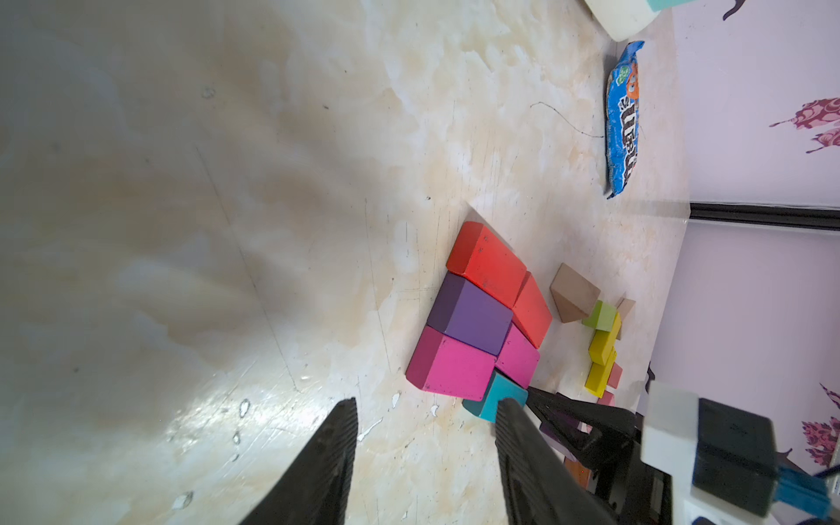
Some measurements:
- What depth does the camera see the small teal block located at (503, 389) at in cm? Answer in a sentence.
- The small teal block located at (503, 389) sits about 20.3 centimeters away.
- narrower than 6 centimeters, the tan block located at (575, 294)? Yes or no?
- Yes.
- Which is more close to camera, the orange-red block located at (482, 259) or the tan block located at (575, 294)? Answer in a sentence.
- It looks like the orange-red block is nearer.
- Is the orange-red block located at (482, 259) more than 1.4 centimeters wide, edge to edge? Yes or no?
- Yes.
